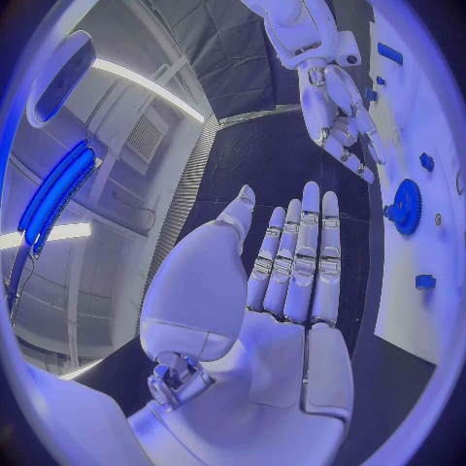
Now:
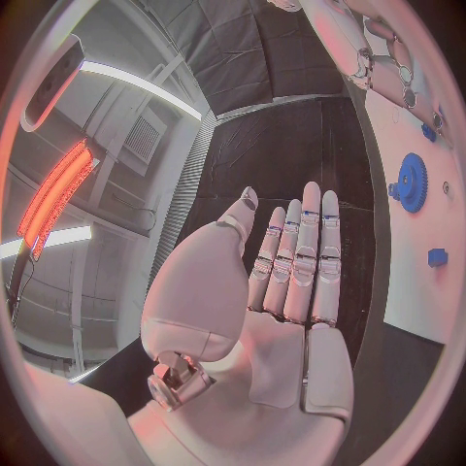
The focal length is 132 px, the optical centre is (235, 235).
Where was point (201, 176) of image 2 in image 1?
[202, 179]
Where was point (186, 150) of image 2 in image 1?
[188, 152]
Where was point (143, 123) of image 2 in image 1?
[145, 122]
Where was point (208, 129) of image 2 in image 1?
[210, 132]
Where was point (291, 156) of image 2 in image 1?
[292, 165]
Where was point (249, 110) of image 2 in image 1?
[252, 116]
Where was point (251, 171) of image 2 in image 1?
[252, 177]
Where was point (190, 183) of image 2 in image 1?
[191, 186]
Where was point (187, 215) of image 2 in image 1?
[187, 216]
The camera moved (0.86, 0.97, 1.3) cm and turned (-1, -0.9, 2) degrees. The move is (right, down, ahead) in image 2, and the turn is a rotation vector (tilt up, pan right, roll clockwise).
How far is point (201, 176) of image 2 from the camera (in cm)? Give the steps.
Match in image 1: (202, 179)
Lens distortion: too large to triangulate
Depth by eye ~ 125.2 cm
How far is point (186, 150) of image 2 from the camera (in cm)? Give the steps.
Match in image 1: (188, 152)
Lens distortion: too large to triangulate
Depth by eye ~ 162.6 cm
